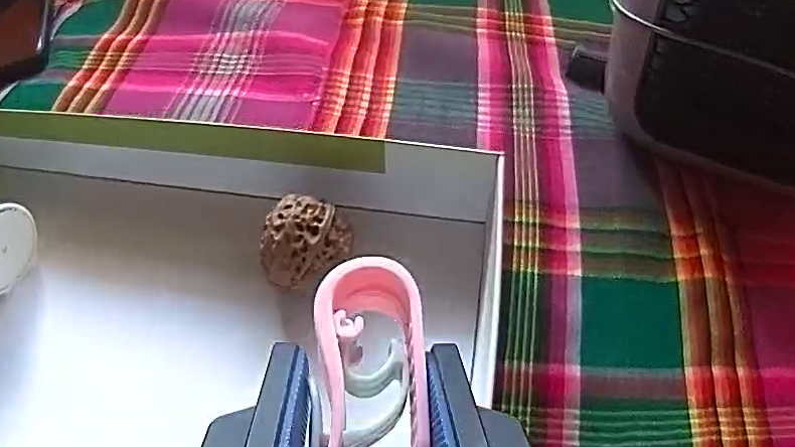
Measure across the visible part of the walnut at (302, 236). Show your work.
Actual size ~ 2.9 cm
Edges: (261, 265), (338, 211)
Size in pixels = sqrt((338 - 261)**2 + (265 - 211)**2) = 94 px
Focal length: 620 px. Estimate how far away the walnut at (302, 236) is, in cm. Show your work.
Depth = focal length * actual size / size in pixels = 620 * 2.9 / 94 = 19.1 cm
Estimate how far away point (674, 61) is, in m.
0.193
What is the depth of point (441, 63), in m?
0.275
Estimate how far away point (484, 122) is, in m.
0.251
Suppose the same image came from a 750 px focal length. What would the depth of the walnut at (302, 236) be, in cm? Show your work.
Depth = focal length * actual size / size in pixels = 750 * 2.9 / 94 = 23.1 cm
